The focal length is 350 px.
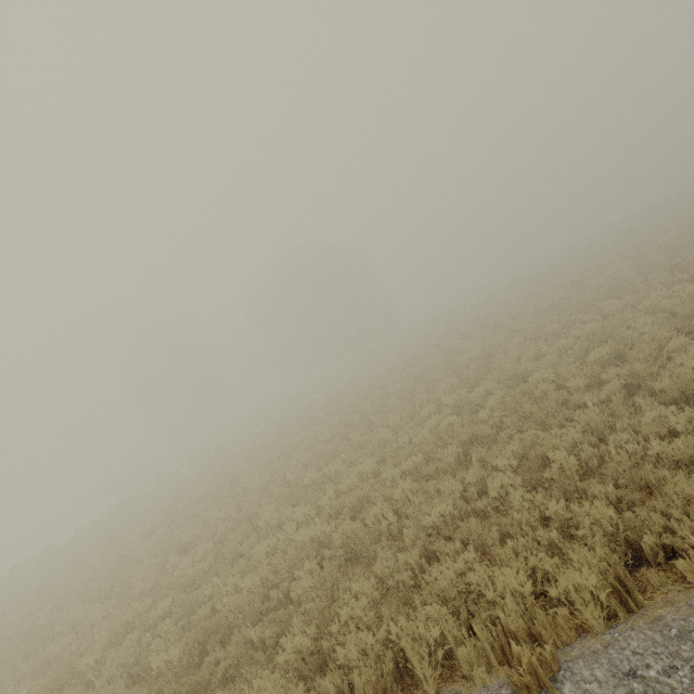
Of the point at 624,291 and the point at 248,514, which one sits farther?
the point at 624,291

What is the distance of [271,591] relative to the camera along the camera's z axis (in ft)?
21.8

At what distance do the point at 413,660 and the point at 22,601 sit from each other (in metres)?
19.4

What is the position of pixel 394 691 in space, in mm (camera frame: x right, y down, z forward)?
(507, 3697, 3727)

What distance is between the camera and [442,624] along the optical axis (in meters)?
4.21

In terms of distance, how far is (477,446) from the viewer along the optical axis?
8344mm

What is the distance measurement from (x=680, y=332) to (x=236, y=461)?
770 inches

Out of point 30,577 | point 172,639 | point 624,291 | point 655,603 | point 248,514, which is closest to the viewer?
point 655,603

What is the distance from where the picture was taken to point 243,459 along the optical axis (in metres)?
19.6

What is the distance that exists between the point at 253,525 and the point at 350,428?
16.4 feet

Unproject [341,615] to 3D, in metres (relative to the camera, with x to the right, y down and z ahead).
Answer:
(-0.08, 3.81, 4.93)

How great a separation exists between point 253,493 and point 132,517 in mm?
10748

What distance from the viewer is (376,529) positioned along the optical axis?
708 cm

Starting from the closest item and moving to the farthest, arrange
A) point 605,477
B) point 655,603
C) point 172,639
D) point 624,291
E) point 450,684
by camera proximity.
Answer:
point 655,603 → point 450,684 → point 605,477 → point 172,639 → point 624,291

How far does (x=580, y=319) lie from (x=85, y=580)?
2144 centimetres

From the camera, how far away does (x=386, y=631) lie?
442cm

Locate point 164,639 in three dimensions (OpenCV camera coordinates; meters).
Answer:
(-3.66, 5.85, 6.94)

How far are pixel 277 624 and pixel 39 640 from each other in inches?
357

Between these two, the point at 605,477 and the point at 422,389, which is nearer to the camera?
the point at 605,477

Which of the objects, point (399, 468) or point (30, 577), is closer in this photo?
point (399, 468)
